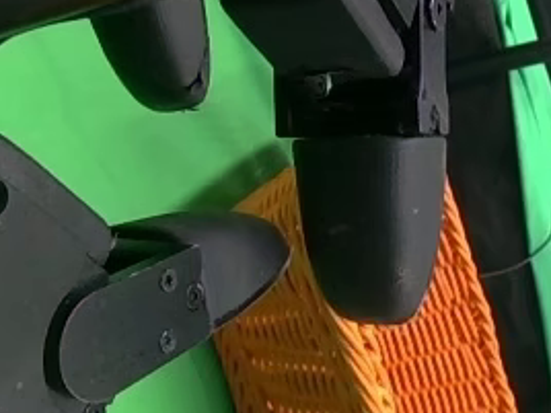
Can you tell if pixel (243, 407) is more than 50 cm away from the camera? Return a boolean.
false
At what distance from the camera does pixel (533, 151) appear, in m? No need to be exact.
0.90 m
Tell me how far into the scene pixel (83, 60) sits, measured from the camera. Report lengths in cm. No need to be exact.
32 cm
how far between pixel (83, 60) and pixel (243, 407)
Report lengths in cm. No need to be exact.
17 cm
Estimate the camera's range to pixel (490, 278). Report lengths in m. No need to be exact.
0.93 m
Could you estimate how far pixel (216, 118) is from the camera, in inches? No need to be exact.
16 in
